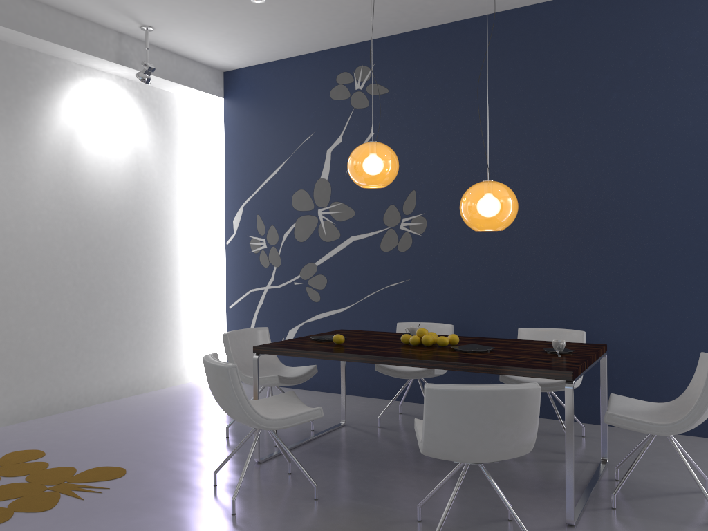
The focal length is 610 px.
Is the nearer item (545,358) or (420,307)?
(545,358)

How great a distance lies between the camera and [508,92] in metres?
5.30

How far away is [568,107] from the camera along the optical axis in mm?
5048

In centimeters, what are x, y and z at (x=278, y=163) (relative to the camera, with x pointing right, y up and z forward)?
(-81, 109, 656)

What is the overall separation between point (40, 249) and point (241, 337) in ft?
6.67

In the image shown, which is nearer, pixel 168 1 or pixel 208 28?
pixel 168 1

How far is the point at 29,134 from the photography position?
17.3ft

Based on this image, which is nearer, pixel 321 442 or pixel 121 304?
pixel 321 442

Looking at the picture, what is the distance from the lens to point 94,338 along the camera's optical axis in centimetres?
582

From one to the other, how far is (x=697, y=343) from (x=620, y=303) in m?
0.61

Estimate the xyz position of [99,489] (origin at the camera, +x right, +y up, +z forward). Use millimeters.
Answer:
(-1509, -1332, 3641)

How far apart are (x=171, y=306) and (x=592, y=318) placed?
14.0ft

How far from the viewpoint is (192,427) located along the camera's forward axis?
16.4 feet

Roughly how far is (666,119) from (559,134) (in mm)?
799

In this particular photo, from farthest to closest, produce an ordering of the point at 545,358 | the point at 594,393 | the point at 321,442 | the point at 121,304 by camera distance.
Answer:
the point at 121,304
the point at 594,393
the point at 321,442
the point at 545,358

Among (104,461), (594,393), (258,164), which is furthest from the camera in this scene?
(258,164)

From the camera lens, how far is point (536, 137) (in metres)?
5.18

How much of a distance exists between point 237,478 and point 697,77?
4.34 meters

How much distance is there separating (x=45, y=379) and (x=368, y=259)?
10.2 ft

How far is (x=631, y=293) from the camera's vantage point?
4821mm

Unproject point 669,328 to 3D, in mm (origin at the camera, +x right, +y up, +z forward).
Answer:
(2414, -479, 4690)

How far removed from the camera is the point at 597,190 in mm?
4944

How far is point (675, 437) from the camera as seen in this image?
4596 mm
